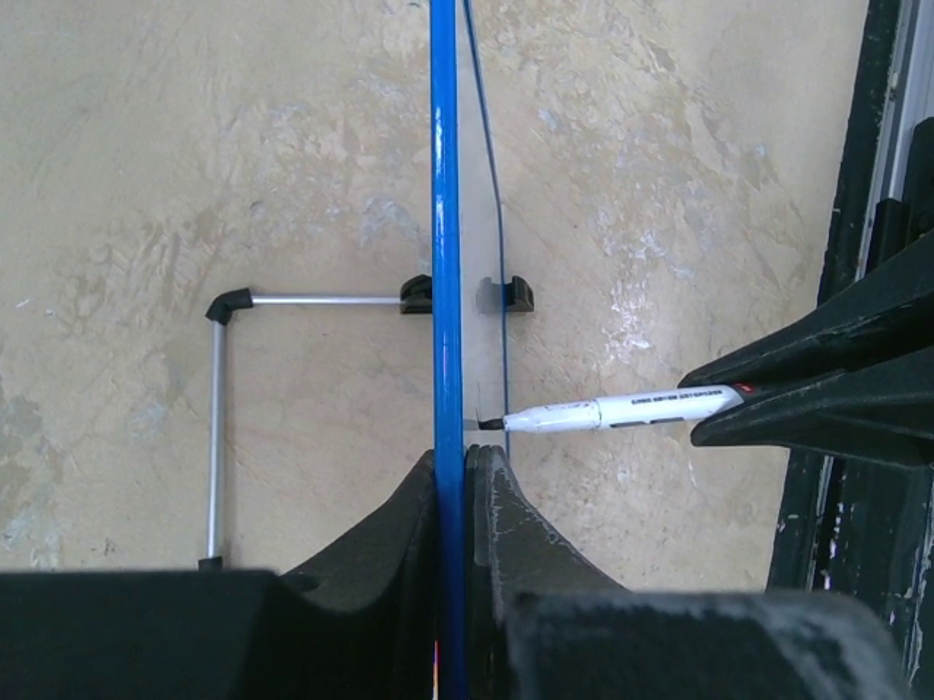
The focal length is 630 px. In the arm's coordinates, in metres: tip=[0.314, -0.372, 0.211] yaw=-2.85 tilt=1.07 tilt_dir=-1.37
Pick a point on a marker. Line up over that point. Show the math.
Marker: at (677, 404)
Going straight down, the gripper lands at: (422, 477)
Offset right in the picture ≈ 0.069 m
Offset up in the picture ≈ 0.018 m
Picture right, in the arm's axes = (cos(yaw), sin(yaw)) = (cos(-2.85), sin(-2.85)) = (-0.958, -0.287)
Picture up, in the arm's axes = (-sin(yaw), cos(yaw)) = (0.287, -0.958)
Move = offset right · picture right + offset up · picture up = 0.069 · (-0.958, -0.287) + 0.018 · (0.287, -0.958) = (-0.061, -0.037) m
Goal = tip + move = (0.314, -0.372) + (-0.061, -0.037) = (0.253, -0.409) m
Distance to move = √((-0.061)² + (-0.037)²) = 0.071 m
Lined up before moving (within 0.02 m)? 0.071 ≥ 0.02, so no
